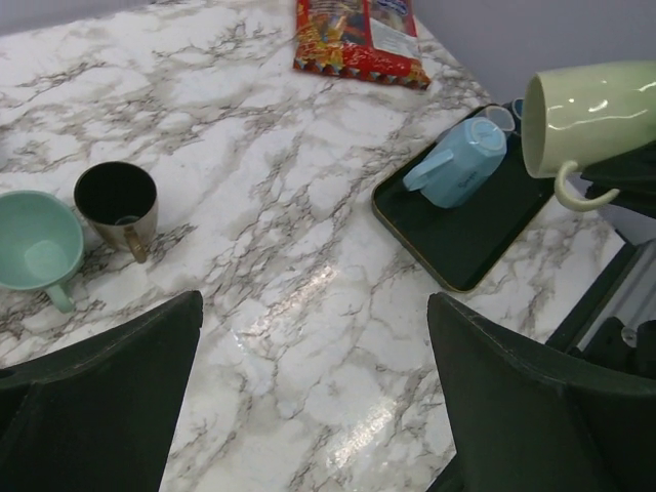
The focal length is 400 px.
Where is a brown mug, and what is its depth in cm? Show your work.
Location: (115, 194)
Endpoints: (102, 237), (141, 168)
Size in the image = √((141 - 102)² + (237 - 168)²) = 79 px
True size ≈ 7.2 cm
Depth = focal length × true size / size in the image = 400 × 7.2 / 79 = 36.5 cm
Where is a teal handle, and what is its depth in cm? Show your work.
Location: (57, 294)
Endpoints: (53, 286), (69, 312)
Size in the image = √((69 - 53)² + (312 - 286)²) = 31 px
True size ≈ 2.6 cm
Depth = focal length × true size / size in the image = 400 × 2.6 / 31 = 33.5 cm
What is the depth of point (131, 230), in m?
0.35
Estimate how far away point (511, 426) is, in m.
0.08
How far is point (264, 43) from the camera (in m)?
0.59
